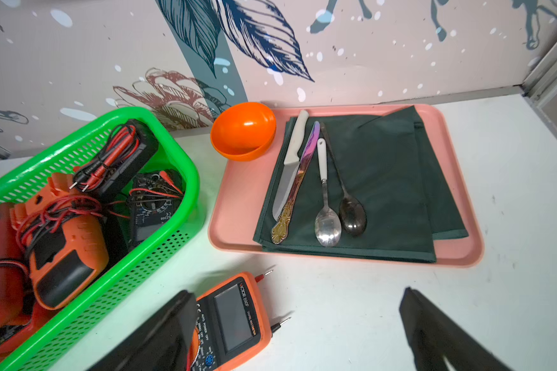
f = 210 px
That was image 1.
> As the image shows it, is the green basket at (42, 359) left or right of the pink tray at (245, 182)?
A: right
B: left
B
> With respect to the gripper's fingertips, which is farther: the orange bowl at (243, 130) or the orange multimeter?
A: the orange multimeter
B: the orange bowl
B
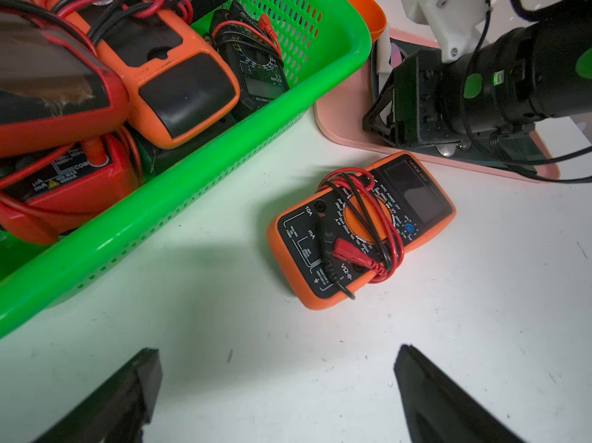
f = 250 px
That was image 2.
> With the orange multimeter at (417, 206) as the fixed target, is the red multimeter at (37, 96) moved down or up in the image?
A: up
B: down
B
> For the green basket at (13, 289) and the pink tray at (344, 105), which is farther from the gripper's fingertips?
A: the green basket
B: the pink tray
B
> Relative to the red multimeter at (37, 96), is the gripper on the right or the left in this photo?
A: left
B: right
B
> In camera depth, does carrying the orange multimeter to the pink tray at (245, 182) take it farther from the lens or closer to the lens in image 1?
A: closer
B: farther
B
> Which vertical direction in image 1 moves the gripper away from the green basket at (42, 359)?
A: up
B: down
A
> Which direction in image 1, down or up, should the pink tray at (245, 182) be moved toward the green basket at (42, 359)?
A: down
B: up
A
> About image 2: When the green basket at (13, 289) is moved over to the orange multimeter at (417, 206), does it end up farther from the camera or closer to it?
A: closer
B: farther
B
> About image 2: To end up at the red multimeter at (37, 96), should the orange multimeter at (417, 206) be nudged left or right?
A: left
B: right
A
